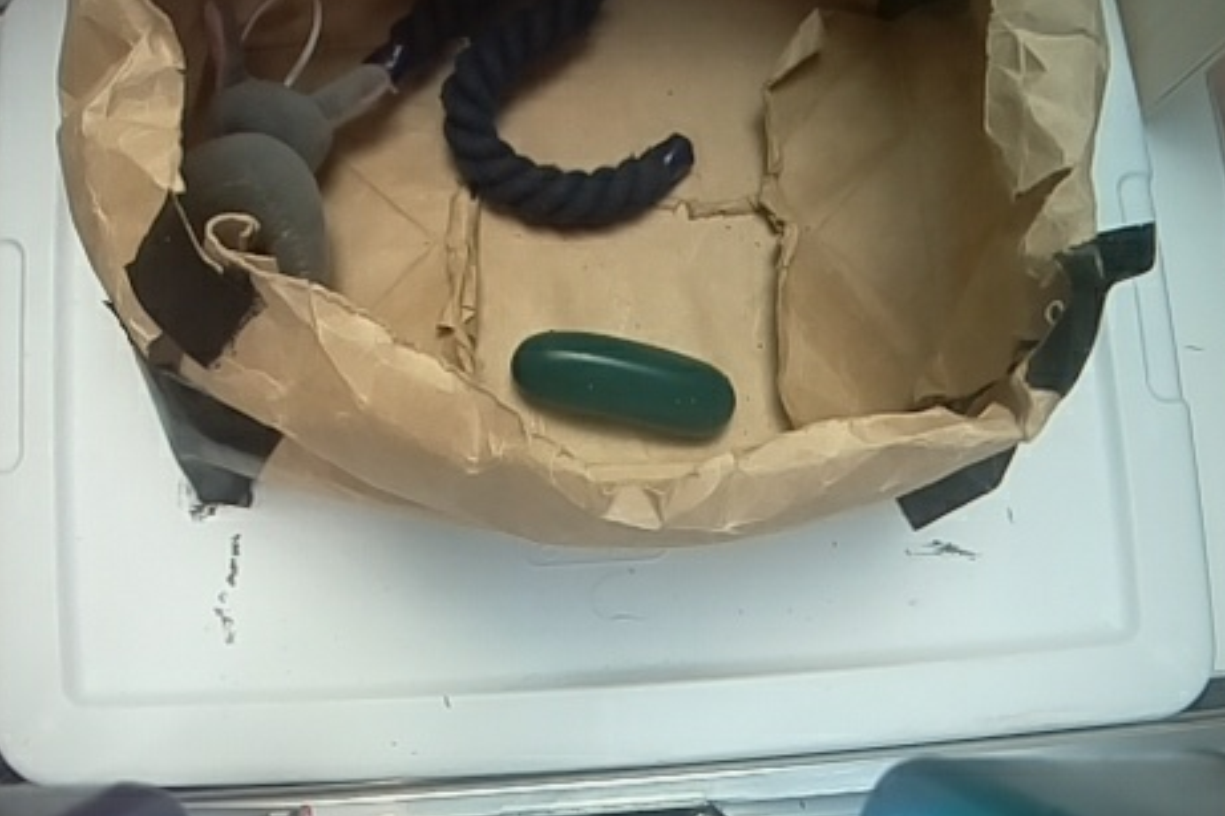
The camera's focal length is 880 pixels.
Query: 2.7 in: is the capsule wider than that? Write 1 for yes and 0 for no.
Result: 0
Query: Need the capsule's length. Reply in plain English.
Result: Roughly 2.8 in at its longest.
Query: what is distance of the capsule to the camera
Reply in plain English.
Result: Estimated at 10.8 in.
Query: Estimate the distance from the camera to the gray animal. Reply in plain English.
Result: The depth is 10.2 in.
